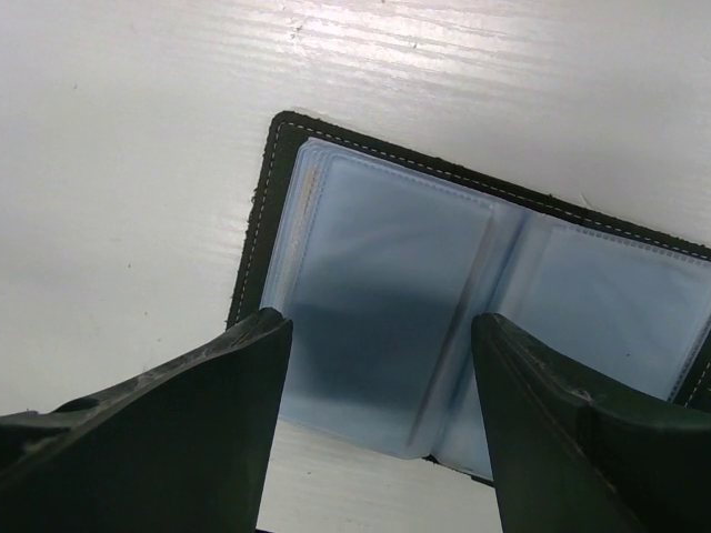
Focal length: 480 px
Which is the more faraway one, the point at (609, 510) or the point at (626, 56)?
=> point at (626, 56)
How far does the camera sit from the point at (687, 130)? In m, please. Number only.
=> 0.133
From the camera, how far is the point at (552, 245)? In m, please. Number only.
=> 0.141
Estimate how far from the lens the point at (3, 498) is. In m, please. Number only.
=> 0.046
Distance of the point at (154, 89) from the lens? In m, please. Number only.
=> 0.161
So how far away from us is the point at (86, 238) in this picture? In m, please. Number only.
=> 0.182
